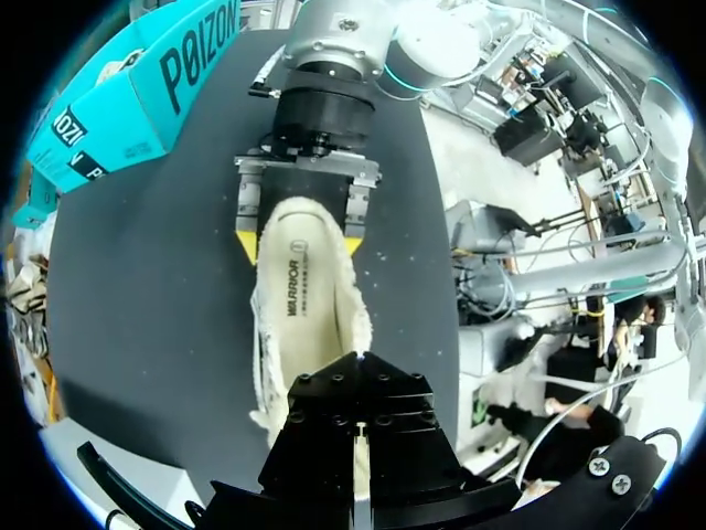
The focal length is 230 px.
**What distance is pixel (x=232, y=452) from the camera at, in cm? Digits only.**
17

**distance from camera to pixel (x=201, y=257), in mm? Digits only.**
204

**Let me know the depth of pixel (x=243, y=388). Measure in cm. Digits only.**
20

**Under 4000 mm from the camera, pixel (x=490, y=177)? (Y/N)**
Y

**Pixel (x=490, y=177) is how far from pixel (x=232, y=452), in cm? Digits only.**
213

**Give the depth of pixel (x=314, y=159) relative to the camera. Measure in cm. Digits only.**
18

